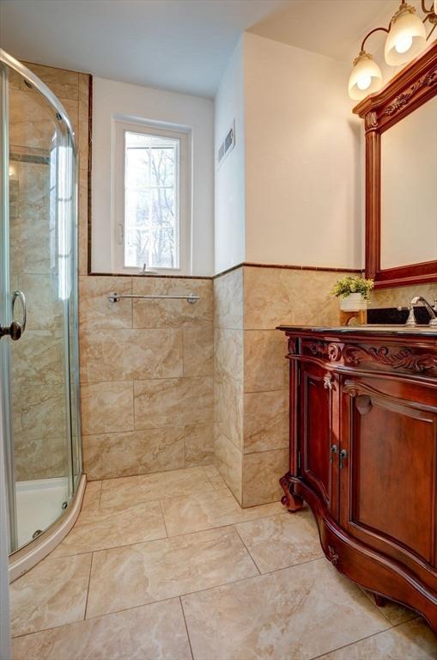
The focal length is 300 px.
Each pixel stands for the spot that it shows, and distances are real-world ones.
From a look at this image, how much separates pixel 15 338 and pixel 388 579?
144 cm

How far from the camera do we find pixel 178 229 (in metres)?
2.02

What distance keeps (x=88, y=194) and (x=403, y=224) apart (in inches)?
68.6

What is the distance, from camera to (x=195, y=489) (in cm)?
172

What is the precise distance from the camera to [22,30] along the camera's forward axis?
4.97 feet

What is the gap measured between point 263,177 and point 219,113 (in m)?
0.72

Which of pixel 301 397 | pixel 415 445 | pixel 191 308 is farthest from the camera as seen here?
pixel 191 308

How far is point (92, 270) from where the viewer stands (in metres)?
1.81

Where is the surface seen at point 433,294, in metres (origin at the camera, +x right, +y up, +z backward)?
(0.94, 0.16, -1.30)

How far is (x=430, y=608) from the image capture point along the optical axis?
80 centimetres

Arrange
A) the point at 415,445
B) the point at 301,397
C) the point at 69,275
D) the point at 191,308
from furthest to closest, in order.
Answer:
the point at 191,308
the point at 69,275
the point at 301,397
the point at 415,445

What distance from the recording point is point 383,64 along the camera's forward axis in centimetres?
155

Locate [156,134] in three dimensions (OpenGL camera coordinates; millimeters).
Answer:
(-408, 1288, -1963)

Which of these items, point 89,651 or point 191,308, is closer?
point 89,651

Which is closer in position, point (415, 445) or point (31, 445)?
point (415, 445)

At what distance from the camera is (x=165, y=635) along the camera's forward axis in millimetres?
912

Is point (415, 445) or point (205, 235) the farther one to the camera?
point (205, 235)

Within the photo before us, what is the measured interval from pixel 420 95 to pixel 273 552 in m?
2.09

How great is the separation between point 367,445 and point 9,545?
1.39 m

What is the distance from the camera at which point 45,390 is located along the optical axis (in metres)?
1.62

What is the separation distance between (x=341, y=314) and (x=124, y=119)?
179 cm

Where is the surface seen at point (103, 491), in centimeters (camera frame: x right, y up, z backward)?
(-66, -93, -170)

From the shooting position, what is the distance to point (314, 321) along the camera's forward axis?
1.59 m
